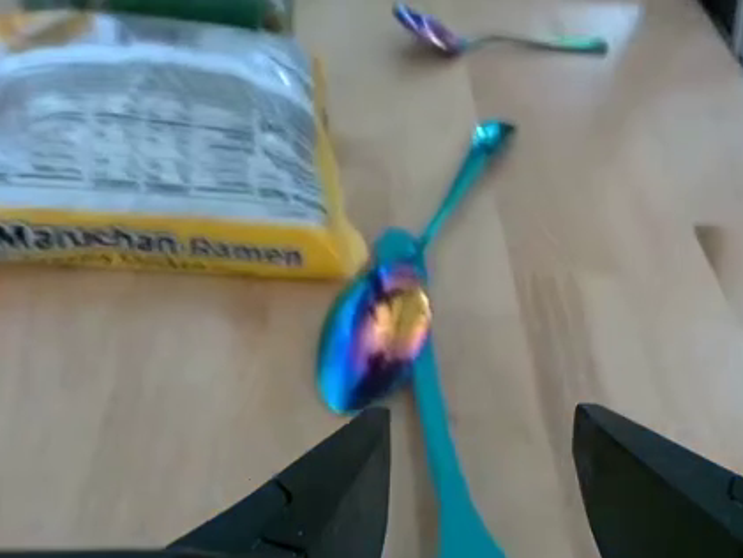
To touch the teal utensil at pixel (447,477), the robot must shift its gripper 0.3 centimeters to the left, 5.0 centimeters down and 5.4 centimeters forward.
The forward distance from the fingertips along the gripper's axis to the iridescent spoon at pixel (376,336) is 7.3 centimeters.
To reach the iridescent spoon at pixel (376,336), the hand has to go left.
